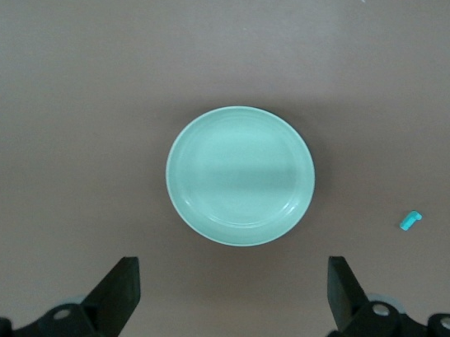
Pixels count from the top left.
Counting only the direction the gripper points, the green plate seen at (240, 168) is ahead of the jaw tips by 28cm.
